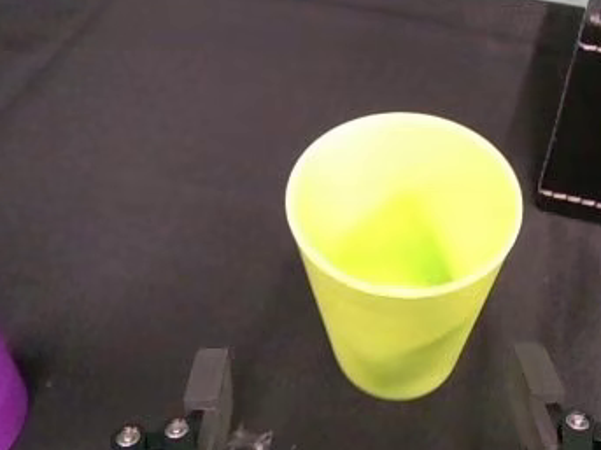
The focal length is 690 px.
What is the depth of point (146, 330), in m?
0.26
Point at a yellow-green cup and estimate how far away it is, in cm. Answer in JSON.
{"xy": [402, 203], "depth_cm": 22.7}
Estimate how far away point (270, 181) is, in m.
0.30
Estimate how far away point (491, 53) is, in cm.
35.6
